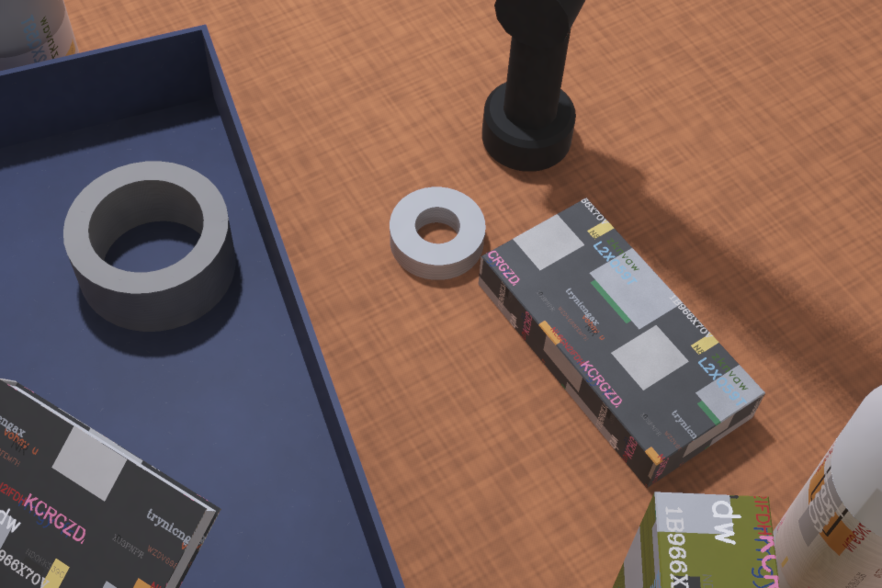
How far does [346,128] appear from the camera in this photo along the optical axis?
944mm

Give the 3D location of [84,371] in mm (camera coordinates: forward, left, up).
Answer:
(821, 236, -51)

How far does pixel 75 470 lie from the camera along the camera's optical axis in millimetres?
619

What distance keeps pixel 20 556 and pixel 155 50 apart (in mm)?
411

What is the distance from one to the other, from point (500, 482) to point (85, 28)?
1.649 feet

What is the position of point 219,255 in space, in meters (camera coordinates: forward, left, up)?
(0.821, 0.147, 0.025)

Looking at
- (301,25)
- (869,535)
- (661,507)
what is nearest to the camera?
(661,507)

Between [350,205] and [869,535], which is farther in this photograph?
[350,205]

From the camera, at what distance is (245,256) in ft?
2.869

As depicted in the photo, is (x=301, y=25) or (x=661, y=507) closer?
(x=661, y=507)

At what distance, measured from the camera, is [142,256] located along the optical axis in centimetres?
87.2

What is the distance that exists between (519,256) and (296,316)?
157mm

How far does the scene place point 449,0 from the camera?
1.021m

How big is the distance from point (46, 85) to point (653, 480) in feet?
1.651

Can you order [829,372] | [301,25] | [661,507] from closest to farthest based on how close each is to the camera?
[661,507] → [829,372] → [301,25]

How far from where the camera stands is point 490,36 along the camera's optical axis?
39.39 inches

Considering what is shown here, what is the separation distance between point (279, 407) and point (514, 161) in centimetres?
25.6

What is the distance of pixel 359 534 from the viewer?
0.767m

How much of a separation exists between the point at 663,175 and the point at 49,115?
0.456 metres

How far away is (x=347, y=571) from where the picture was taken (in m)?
0.754

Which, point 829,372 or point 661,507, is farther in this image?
point 829,372

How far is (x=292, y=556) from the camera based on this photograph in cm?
75.8

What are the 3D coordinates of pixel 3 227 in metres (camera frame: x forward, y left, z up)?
(0.881, 0.311, 0.047)
